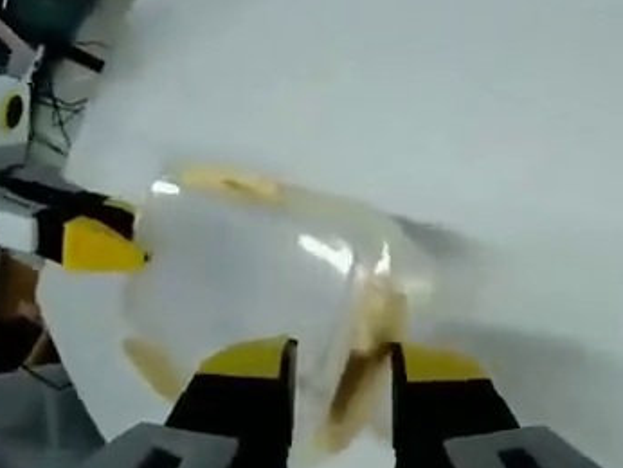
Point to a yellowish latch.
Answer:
[366,332]

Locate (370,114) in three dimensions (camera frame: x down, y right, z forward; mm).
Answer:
(-73, 36, 223)

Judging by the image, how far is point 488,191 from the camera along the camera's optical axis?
17.0 centimetres

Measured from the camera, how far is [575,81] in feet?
0.478

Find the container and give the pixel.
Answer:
(258, 260)

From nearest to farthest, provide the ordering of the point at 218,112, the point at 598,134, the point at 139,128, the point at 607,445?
the point at 607,445
the point at 598,134
the point at 218,112
the point at 139,128

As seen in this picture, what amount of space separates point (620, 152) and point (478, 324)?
0.106 meters

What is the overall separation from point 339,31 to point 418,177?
0.452 feet

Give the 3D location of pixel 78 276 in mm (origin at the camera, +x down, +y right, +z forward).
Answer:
(74, -340, 483)

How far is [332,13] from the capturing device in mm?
261

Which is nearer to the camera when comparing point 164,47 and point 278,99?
point 278,99

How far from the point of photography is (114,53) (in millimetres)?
653

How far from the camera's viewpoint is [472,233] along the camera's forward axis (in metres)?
0.173

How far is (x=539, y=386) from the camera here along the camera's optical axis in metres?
0.139

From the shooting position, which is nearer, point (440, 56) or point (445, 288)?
point (445, 288)

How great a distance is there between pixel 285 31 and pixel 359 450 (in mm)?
316

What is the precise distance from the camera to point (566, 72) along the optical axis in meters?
0.149

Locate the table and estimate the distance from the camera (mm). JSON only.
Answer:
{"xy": [555, 8], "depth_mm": 153}

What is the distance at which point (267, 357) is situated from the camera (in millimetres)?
99

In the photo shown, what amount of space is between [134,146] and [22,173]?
9.10 inches
